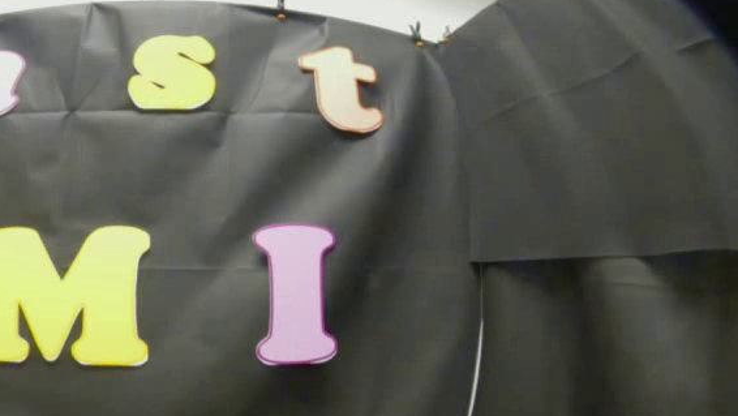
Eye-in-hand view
(1) What is the distance between the camera and pixel [292, 22]?
Solution: Maybe 95.0 cm.
(2) I need to know which of pixel [60, 398] and pixel [102, 90] is farther from the camera.
Solution: Pixel [102, 90], it's more distant.
(3) So how far away from us is pixel [151, 387] in this picture?
Solution: 56.0 cm.
(4) Pixel [25, 67] is how far from the camera?
Solution: Around 63.0 cm.
(5) Where along the depth axis is pixel [333, 240], counting from the camera?
Solution: 78.0 cm.
(6) Find the real distance, not the image one, between pixel [292, 22] and pixel [60, 398].
Solution: roughly 106.6 cm
